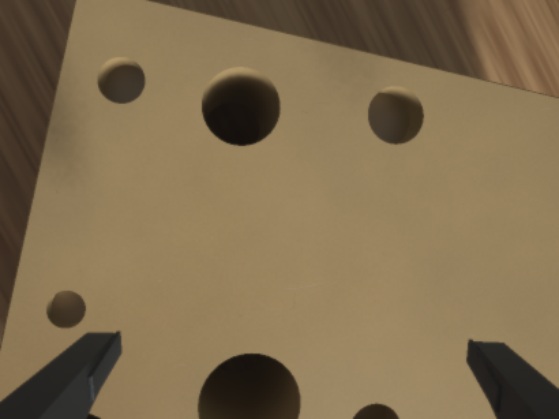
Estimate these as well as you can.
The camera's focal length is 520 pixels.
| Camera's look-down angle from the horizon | 82 deg |
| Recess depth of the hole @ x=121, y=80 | 1.0 centimeters |
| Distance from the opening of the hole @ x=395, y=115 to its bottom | 1.1 centimeters |
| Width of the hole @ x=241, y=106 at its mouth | 2.2 centimeters |
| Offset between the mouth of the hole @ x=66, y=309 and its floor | 0.5 centimeters |
